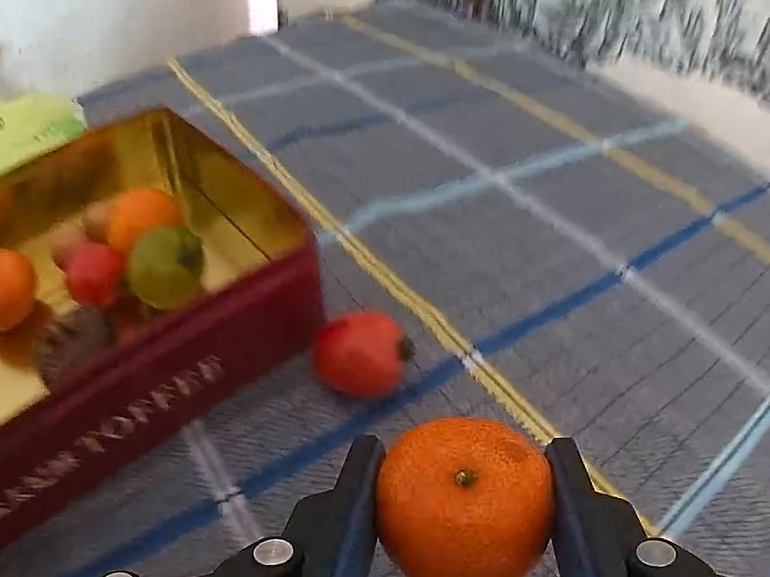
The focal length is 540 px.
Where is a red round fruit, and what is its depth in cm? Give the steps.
Position in the image: (364, 351)
Opposite edges: (319, 334), (403, 372)
Size in the image = sqrt((403 - 319)^2 + (372 - 334)^2) = 92 px
Actual size: about 3.4 cm
Distance = focal length * actual size / size in the image = 540 * 3.4 / 92 = 20.0 cm
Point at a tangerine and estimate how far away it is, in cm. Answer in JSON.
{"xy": [466, 492], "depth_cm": 9.7}
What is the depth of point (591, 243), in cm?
29.0
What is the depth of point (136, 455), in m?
0.17
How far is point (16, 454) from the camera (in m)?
0.12
